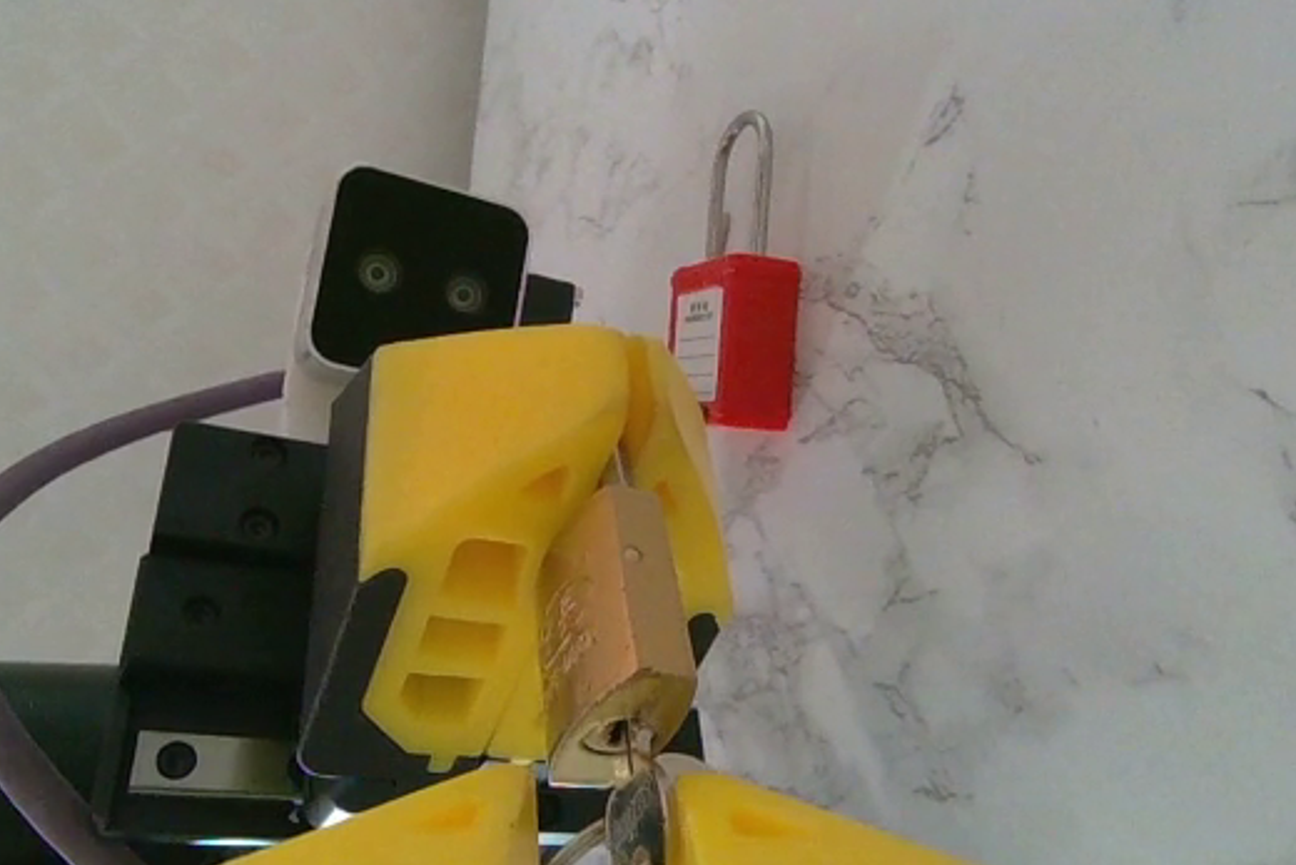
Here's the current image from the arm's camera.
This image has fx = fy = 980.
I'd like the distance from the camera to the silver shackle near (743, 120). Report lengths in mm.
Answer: 280 mm.
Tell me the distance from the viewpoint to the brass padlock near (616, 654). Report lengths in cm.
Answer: 10 cm.
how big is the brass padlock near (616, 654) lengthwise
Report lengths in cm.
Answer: 3 cm.
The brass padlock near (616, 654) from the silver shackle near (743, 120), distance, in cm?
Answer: 22 cm.
